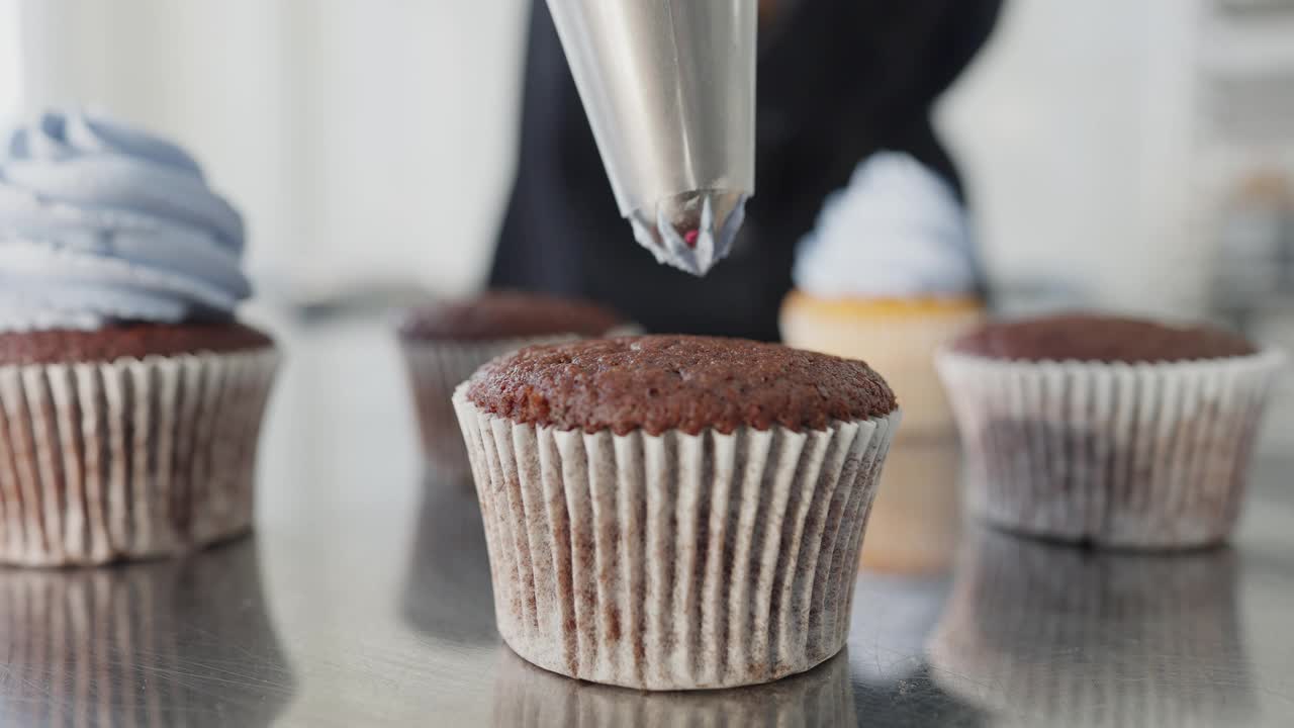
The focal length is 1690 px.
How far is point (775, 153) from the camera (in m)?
0.596
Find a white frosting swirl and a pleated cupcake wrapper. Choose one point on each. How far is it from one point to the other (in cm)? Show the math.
White frosting swirl: at (890, 236), depth ~ 50.8 cm
Pleated cupcake wrapper: at (675, 544), depth ~ 28.3 cm
Difference in the image plane ~ 9.6 cm
Depth difference = 50.8 - 28.3 = 22.5 cm
Total distance = sqrt(difference in the image plane**2 + depth difference**2) = sqrt(9.6**2 + 22.5**2) = 24.5 cm
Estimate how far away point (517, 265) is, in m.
0.642
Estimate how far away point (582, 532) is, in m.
0.285
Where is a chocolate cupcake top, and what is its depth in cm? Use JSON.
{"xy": [677, 386], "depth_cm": 28.0}
